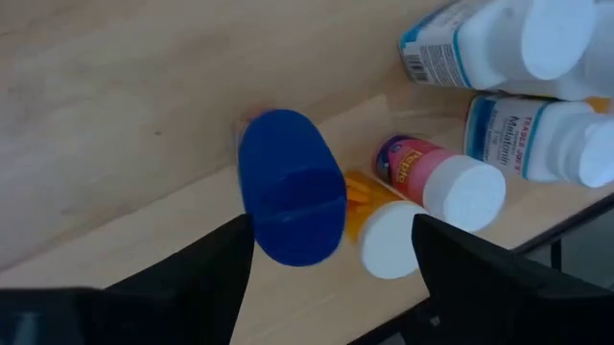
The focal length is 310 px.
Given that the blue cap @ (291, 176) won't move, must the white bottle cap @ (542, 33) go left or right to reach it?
left
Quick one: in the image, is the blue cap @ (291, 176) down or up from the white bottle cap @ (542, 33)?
down
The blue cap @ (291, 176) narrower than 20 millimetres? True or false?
False
